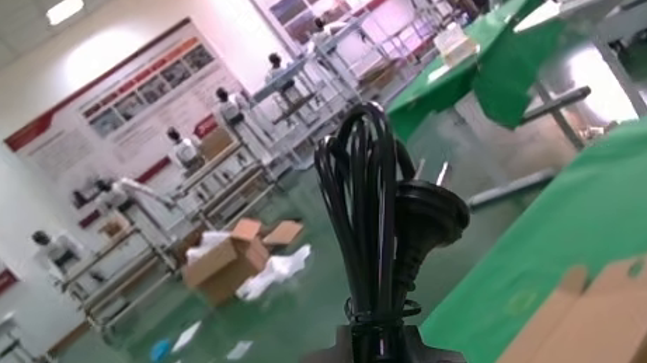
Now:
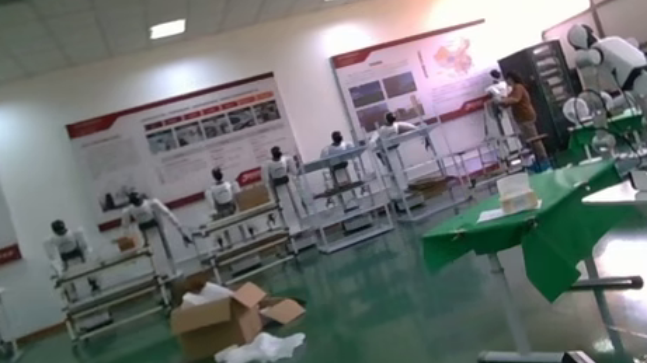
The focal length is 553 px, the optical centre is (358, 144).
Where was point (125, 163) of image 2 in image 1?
[79, 156]
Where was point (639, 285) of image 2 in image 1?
[587, 93]
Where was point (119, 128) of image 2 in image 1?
[59, 124]
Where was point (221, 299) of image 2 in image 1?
[221, 242]
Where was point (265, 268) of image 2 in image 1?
[253, 204]
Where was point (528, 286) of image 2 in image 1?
[490, 125]
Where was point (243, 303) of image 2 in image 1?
[243, 238]
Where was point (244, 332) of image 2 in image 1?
[255, 263]
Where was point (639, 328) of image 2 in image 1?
[596, 126]
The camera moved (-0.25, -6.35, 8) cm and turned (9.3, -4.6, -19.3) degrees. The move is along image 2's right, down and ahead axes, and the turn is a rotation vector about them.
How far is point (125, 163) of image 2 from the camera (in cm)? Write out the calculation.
Match in image 1: (79, 156)
Lens distortion: small
Corrected for the turn = (79, 156) rotated by (-9.3, 4.6, 19.3) degrees = (128, 160)
Parallax in x = 128 - 125 = 3 px, too small to triangulate
Depth: about 835.7 cm
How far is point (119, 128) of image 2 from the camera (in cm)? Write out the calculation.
Match in image 1: (59, 124)
Lens distortion: small
Corrected for the turn = (59, 124) rotated by (-9.3, 4.6, 19.3) degrees = (123, 125)
Parallax in x = 123 - 119 = 4 px, too small to triangulate
Depth: about 840.4 cm
